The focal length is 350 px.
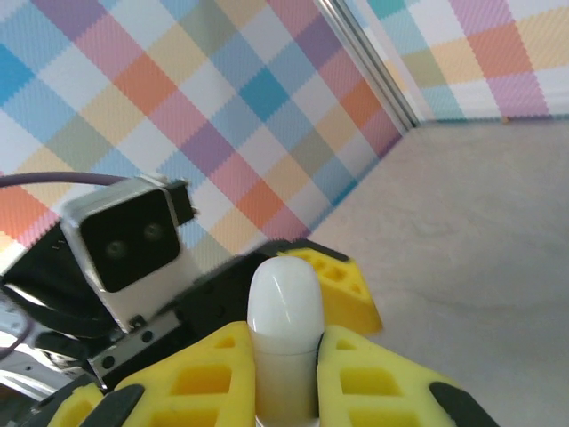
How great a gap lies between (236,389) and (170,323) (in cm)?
13.2

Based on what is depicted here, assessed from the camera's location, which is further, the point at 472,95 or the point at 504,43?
the point at 472,95

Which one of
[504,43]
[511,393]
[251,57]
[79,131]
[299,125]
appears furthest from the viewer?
[299,125]

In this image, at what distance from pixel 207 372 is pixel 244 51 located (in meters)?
0.769

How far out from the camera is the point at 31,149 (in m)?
0.648

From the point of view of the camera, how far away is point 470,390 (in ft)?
1.198

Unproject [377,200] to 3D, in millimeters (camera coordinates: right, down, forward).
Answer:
(203, -30, 731)

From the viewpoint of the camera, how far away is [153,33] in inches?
26.52

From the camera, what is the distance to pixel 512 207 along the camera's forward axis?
19.37 inches

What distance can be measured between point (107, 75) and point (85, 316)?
59.5 cm

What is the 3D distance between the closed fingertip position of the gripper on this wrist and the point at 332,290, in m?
0.073

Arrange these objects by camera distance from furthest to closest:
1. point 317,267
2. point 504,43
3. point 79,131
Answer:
point 79,131 → point 504,43 → point 317,267

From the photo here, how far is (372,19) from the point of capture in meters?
0.735

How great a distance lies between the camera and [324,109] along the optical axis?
0.827 m

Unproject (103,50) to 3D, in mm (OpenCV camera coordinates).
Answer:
(-333, -310, 653)

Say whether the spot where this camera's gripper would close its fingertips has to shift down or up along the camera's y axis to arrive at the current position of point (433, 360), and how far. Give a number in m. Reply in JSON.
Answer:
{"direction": "down", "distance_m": 0.139}

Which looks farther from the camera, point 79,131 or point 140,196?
point 79,131

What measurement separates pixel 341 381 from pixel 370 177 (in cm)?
78.6

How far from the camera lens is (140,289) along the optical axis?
0.177 meters

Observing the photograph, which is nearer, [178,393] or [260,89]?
[178,393]

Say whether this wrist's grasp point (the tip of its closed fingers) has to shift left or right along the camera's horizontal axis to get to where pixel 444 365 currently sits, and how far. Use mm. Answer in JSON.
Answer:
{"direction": "right", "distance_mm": 190}

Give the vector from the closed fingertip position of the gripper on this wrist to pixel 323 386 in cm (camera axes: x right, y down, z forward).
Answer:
(0.6, -0.4, -3.0)

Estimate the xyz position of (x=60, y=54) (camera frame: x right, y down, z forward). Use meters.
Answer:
(-0.401, -0.293, 0.633)

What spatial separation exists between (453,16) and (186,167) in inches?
22.52

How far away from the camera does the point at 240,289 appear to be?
18.7 cm

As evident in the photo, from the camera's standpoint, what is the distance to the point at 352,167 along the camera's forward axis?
88.6 cm

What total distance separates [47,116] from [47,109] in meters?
0.013
